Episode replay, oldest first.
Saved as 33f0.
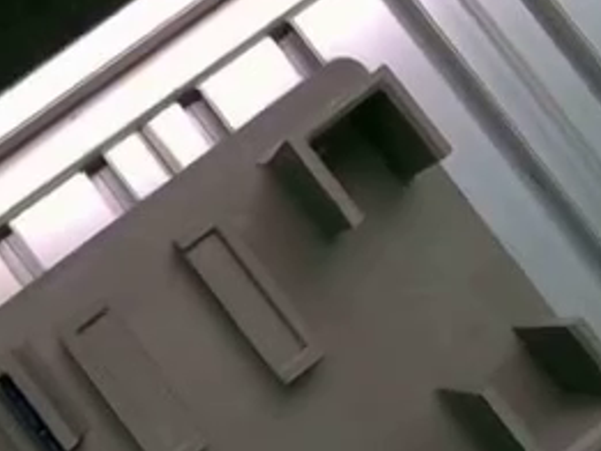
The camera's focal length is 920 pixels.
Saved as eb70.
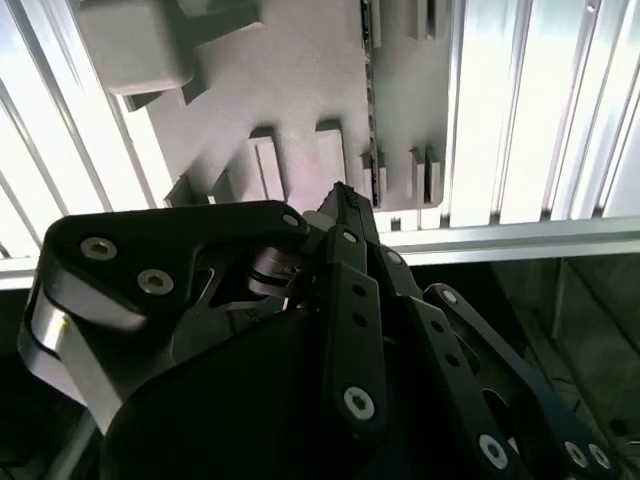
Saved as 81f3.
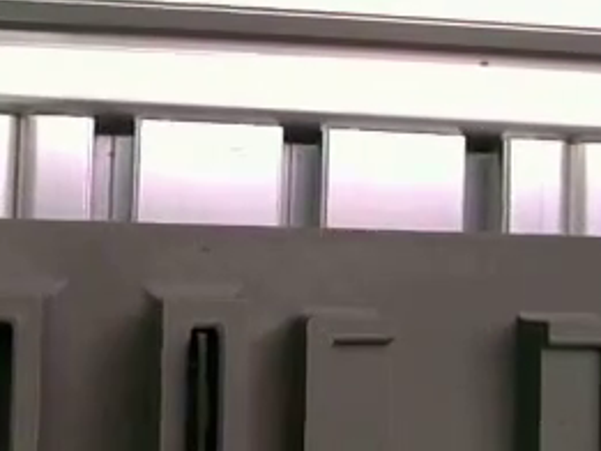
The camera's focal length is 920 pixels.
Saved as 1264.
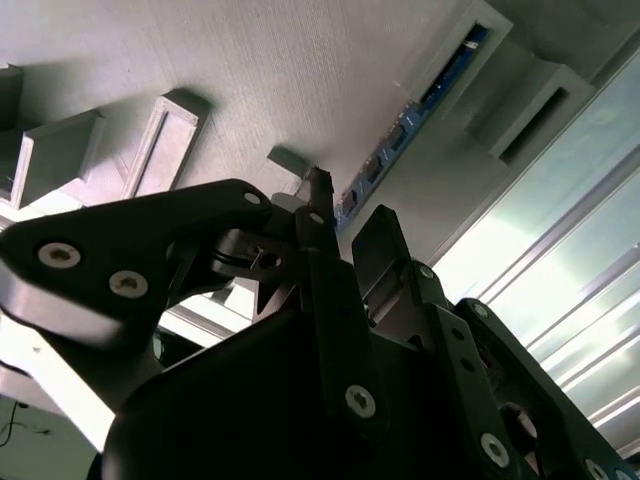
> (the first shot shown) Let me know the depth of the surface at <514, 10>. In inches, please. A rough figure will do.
about 13 inches
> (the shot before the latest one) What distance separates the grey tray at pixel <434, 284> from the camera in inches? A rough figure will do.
about 8 inches
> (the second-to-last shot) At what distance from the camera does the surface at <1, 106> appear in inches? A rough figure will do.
about 7 inches
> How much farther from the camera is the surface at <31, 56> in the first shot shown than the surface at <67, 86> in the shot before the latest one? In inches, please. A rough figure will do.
36 inches
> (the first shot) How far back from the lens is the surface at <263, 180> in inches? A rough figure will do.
about 12 inches
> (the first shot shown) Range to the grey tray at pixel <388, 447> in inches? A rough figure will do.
about 12 inches
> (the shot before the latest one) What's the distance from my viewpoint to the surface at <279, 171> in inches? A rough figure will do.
about 8 inches
